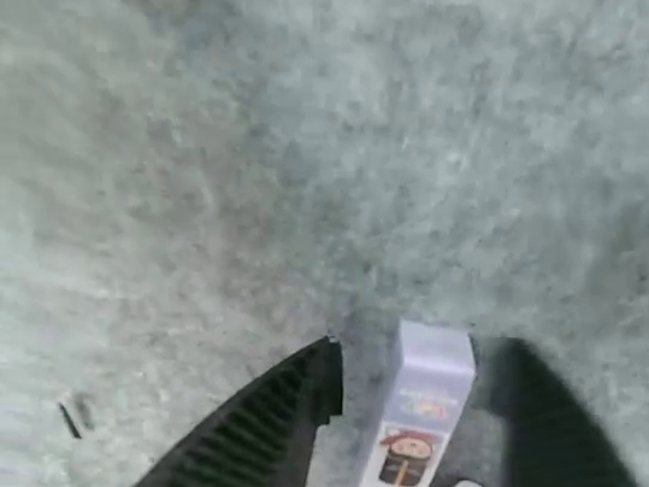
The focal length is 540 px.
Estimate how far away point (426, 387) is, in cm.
11.4
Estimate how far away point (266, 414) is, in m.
0.107
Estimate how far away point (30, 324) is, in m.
0.122
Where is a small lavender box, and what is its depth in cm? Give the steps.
Pixel: (431, 373)
Edge pixels: (376, 426), (445, 447)
Size in the image = sqrt((445 - 376)^2 + (447 - 426)^2) = 72 px
Physical size: about 1.6 cm
Distance from the camera = focal length * physical size / size in the image = 540 * 1.6 / 72 = 12.0 cm
